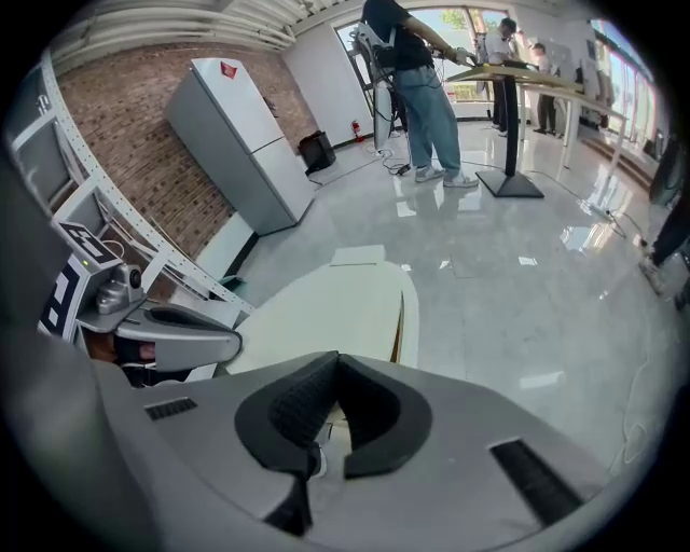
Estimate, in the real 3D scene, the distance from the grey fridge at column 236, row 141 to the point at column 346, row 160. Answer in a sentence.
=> That's roughly 1.825m.
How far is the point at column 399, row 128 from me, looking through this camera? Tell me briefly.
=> Roughly 2.586m from the viewpoint.
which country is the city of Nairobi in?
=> Kenya
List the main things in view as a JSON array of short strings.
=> ["refrigerator", "brick wall", "people", "tables", "fire extinguisher", "windows", "cables", "white metal frame", "black gripper fingers"]
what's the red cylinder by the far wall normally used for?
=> It's a fire extinguisher, used to put out small fires.
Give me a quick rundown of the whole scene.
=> It's a bright indoor room with a shiny tiled floor, seen through a fisheye lens with a grey and black gripper in the foreground. A tall refrigerator stands by a brick wall on the left. Several people are standing around tables near the windows at the back.
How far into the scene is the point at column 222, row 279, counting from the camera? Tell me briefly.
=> Close to 1.090m.
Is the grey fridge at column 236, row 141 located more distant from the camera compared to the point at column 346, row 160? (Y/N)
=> N.
